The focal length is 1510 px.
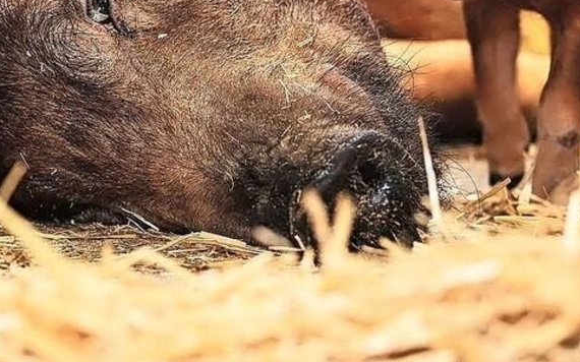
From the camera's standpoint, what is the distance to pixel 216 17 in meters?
2.71

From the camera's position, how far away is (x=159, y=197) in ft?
8.51

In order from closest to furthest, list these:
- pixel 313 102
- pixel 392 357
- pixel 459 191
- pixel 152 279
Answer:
pixel 392 357 → pixel 152 279 → pixel 313 102 → pixel 459 191

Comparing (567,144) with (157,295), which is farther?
(567,144)

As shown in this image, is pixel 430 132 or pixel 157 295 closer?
pixel 157 295

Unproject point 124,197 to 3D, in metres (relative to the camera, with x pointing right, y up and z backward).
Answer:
(-0.29, -0.03, -2.65)

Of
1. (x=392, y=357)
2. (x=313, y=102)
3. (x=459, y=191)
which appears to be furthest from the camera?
(x=459, y=191)

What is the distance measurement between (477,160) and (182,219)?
120cm

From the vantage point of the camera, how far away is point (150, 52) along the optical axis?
2648mm

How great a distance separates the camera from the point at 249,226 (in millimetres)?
2479

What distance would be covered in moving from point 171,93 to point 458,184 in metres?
0.76

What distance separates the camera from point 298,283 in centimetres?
186

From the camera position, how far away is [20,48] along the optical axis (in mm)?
2702

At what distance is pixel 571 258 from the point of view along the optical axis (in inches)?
70.1

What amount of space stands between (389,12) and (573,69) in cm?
142

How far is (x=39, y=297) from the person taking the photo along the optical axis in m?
1.77

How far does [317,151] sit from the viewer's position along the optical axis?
7.72ft

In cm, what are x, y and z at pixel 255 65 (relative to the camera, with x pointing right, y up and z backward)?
(-6, 20, -259)

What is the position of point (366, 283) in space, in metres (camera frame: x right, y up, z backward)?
(0.09, -0.12, -1.78)

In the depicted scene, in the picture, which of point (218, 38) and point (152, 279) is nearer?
point (152, 279)

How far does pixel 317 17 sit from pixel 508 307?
1206 mm

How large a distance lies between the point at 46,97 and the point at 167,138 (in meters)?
0.26

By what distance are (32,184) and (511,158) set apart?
0.95m
